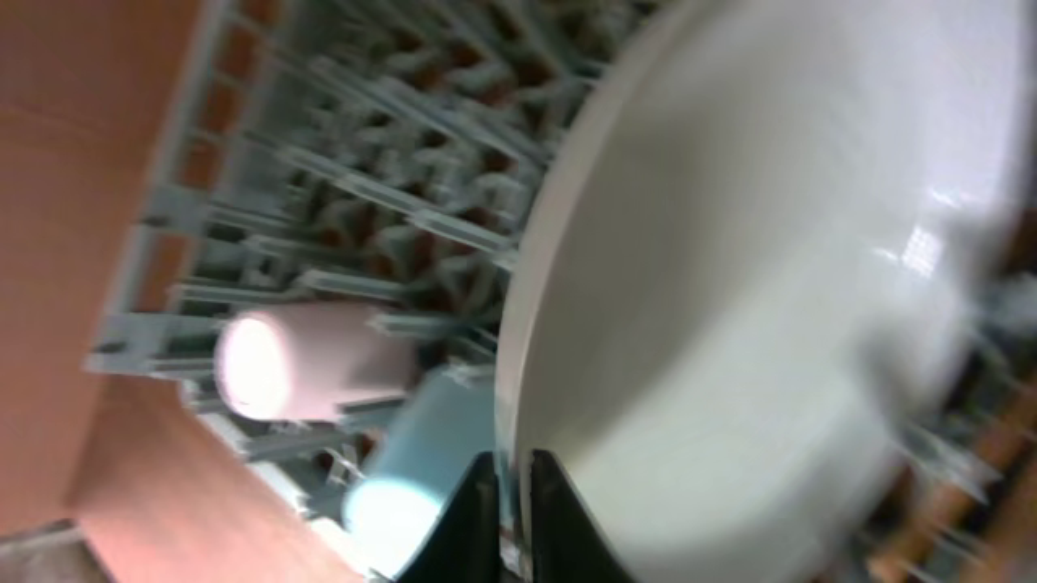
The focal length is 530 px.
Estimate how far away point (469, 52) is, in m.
0.347
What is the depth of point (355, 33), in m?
0.375
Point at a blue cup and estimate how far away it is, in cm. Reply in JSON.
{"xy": [412, 485], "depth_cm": 20.4}
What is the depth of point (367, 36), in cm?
37.3
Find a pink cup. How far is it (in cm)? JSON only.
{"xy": [308, 357], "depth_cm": 25.7}
